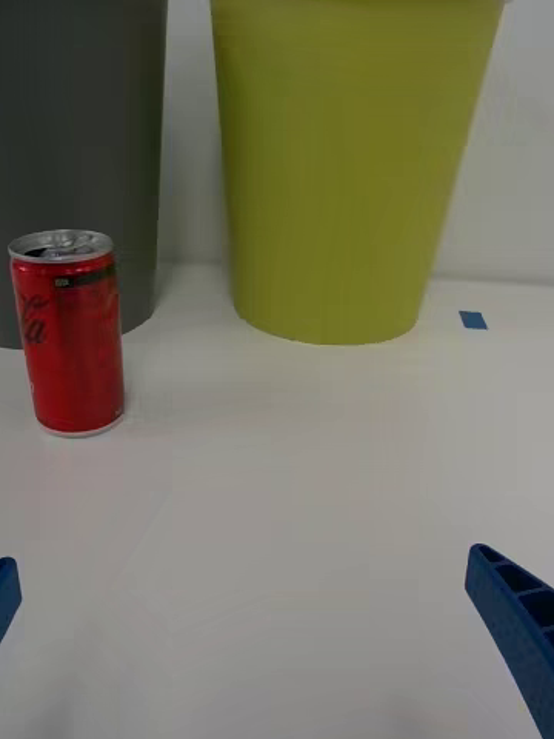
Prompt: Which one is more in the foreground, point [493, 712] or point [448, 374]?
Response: point [493, 712]

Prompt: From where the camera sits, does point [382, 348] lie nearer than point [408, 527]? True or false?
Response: False.

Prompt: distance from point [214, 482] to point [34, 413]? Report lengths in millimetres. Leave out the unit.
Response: 117

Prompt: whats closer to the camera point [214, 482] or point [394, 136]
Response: point [214, 482]

